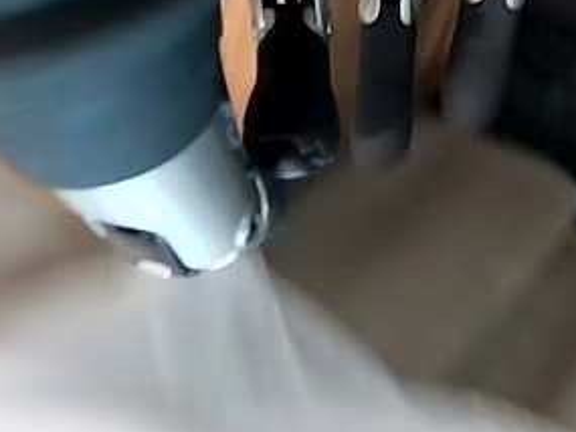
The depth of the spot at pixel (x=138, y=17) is 58 mm.
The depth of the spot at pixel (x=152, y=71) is 66 mm.
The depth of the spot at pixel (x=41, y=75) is 60 mm.
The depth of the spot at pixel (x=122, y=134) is 72 mm.
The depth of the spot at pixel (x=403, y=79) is 137 mm.
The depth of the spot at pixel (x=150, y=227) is 89 mm.
